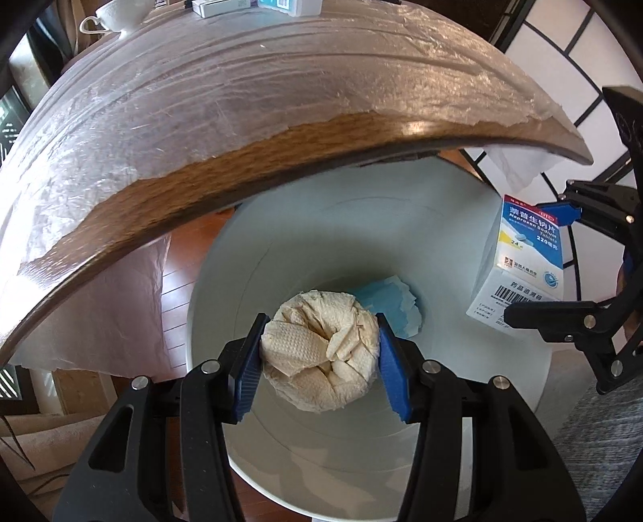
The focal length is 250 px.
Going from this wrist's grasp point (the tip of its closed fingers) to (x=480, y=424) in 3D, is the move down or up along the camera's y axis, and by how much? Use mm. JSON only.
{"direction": "down", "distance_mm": 18}

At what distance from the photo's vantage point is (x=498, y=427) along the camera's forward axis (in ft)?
0.144

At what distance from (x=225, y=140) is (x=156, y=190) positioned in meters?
0.051

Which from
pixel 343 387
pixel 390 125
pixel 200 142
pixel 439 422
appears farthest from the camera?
pixel 390 125

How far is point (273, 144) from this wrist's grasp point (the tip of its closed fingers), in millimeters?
107

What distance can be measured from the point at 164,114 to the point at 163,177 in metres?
0.068

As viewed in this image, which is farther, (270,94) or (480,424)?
(270,94)

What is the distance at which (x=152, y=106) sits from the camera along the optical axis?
13.5 cm

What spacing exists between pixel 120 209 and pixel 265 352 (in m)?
0.116

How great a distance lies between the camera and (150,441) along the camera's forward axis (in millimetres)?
44

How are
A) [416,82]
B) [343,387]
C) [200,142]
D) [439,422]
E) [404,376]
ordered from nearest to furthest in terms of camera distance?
[439,422] → [404,376] → [343,387] → [200,142] → [416,82]

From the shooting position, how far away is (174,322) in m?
0.784

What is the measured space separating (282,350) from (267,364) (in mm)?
11

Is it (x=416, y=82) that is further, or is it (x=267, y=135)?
(x=416, y=82)

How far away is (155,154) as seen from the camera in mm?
121

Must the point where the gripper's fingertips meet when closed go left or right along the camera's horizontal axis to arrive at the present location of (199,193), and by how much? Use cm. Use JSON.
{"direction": "left", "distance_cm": 6.2}

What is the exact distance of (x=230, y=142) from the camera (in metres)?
0.129

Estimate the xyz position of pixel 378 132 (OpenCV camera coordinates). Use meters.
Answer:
(0.040, -0.086, 0.145)

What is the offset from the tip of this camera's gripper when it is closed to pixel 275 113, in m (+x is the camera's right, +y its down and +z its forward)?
(-0.028, -0.133, 0.010)

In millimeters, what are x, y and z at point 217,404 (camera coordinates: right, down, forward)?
(-31, 44, 63)

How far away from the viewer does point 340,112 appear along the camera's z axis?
14.7 cm

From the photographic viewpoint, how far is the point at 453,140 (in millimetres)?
158

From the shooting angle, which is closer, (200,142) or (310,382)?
(310,382)

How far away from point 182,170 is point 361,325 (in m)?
0.125

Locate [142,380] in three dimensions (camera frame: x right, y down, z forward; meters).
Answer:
(-0.060, 0.040, 0.062)

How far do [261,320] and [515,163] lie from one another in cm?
95.3

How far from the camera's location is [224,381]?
0.072 metres
